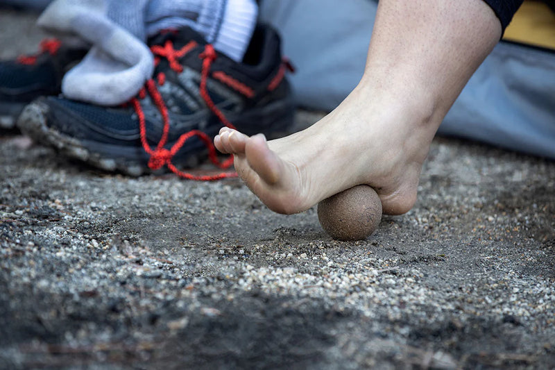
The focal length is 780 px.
Distance of the brown ball located at [351, 213] relative to the second shoe located at [173, 106] in m? A rough figure will do. Number only.
=> 0.31
What width must the gripper clear to close on the brown ball located at [351, 213] in m? A rough figure will do. Number only.
=> 0.06
What's the real length of the second shoe located at [173, 106], longest dimension in m? A rough figure will do. Number only.
=> 0.30
